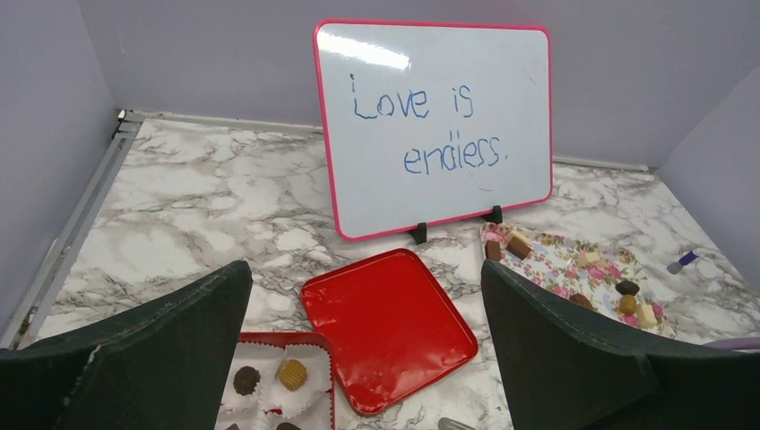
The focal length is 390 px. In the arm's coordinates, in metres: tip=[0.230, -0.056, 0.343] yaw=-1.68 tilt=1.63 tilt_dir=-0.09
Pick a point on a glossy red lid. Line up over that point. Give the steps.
Glossy red lid: pixel (378, 305)
Spot straight below the gripper: below the picture
Error right in the picture ≈ 0.073 m
Error up in the picture ≈ 0.186 m
Picture right, in the arm's axes = (cos(yaw), sin(yaw)) = (cos(-1.68), sin(-1.68)) = (-0.109, -0.994)
Picture up, in the arm's axes = (-sin(yaw), cos(yaw)) = (0.994, -0.109)
Move = error right * picture right + error up * picture up = 0.073 * (-0.109, -0.994) + 0.186 * (0.994, -0.109) = (0.177, -0.093) m
New position = tip + move = (0.230, -0.056) + (0.177, -0.093) = (0.407, -0.149) m
Distance to move = sqrt(0.177^2 + (-0.093)^2) = 0.200 m
Lined up before moving (within 0.02 m)? 0.200 >= 0.02, so no
